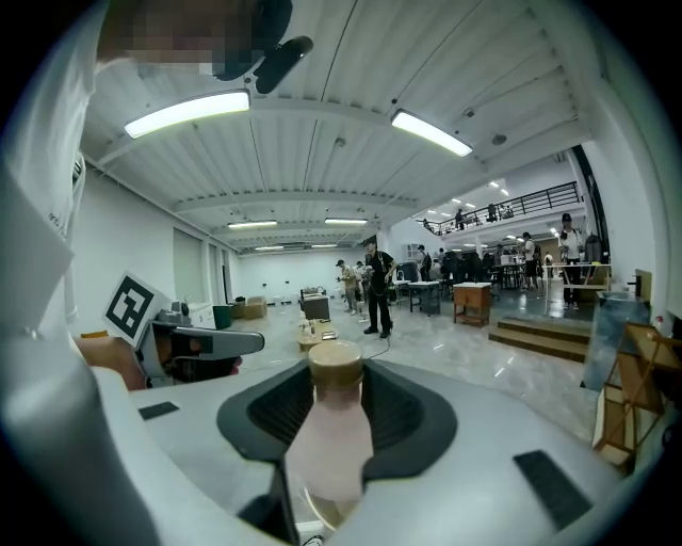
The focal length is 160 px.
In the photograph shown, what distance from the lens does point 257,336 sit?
0.18m

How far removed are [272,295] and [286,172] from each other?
3.81 metres

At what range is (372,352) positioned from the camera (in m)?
2.13

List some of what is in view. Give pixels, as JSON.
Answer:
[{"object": "container", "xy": [331, 428]}]

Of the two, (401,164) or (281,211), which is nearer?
(401,164)

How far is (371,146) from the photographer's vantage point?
181.8cm

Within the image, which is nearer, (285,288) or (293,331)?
(293,331)

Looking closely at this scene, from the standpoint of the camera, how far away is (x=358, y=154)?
1.97m

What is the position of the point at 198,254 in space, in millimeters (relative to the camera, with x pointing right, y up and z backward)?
(-3937, 678, -3581)

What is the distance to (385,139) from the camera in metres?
1.67

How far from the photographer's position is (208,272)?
12.603 ft

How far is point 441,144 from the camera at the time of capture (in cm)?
132.5

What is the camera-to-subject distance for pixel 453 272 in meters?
3.37

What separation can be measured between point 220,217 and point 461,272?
5998mm

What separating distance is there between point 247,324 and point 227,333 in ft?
15.34

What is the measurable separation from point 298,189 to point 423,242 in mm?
4142

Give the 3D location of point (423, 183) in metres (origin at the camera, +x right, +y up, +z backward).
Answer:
(1.707, 1.961, -2.834)

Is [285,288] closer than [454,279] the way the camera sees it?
No
